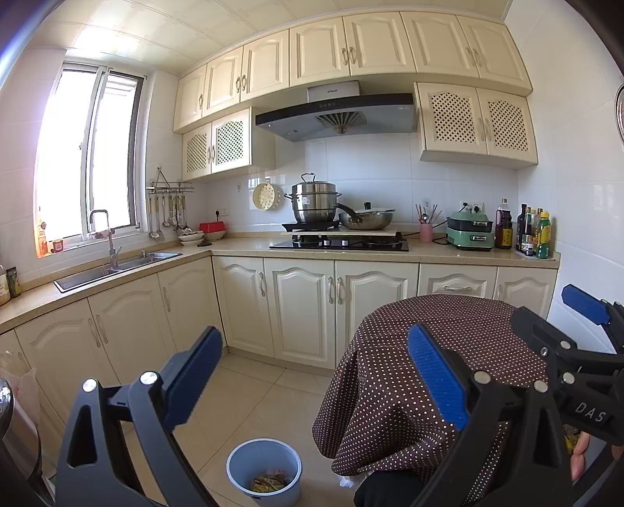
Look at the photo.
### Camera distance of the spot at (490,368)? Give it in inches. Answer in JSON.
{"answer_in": 14}

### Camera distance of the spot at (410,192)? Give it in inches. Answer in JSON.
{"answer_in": 58}

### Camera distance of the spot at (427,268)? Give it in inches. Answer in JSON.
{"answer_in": 40}

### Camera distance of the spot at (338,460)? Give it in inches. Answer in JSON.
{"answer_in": 18}

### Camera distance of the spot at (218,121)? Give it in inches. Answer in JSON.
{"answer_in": 60}

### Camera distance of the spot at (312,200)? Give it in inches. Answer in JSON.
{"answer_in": 55}

